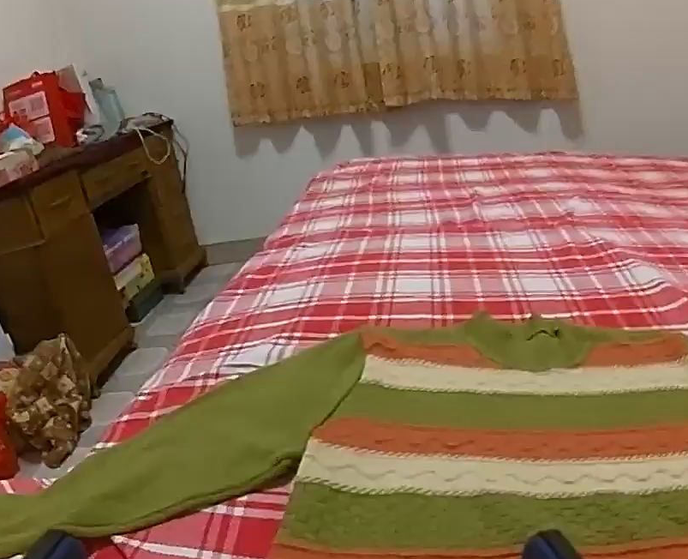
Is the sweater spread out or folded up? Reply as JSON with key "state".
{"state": "spread out"}

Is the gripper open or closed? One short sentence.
The gripper is open, with its two tips far apart.

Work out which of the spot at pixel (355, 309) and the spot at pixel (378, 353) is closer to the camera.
spot at pixel (378, 353)

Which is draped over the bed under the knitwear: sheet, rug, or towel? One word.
Sheet

